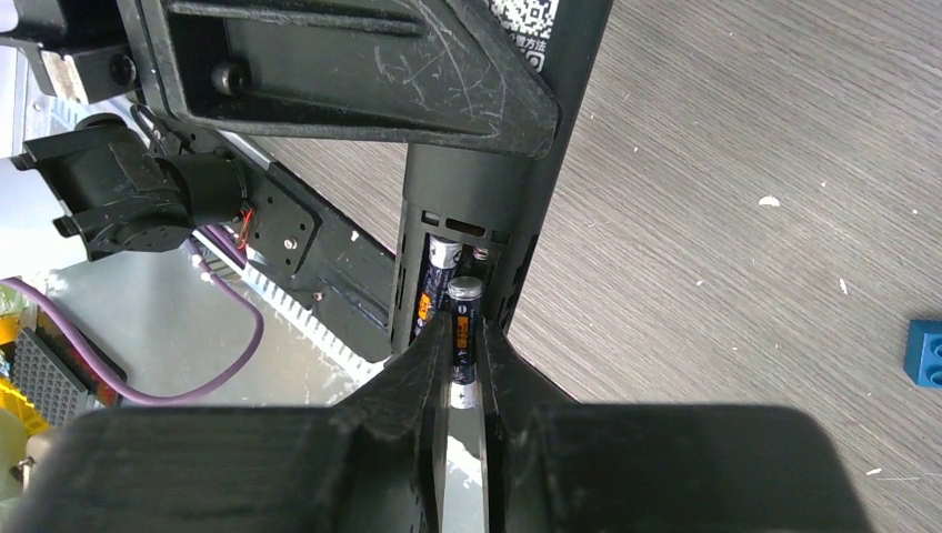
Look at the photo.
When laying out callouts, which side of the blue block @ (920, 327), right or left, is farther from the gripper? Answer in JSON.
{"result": "right"}
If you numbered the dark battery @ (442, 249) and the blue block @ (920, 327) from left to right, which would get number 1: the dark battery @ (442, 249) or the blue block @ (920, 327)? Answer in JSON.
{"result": "the dark battery"}
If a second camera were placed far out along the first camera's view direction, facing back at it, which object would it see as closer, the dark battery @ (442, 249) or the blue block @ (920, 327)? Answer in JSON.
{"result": "the blue block"}
